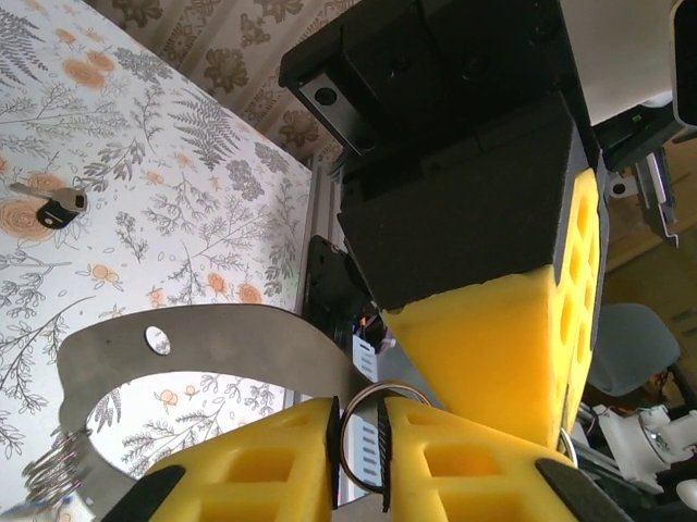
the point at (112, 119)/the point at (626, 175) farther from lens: The point at (626, 175).
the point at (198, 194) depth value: 0.477 meters.
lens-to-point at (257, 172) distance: 0.583 meters.
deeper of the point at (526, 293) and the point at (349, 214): The point at (349, 214).
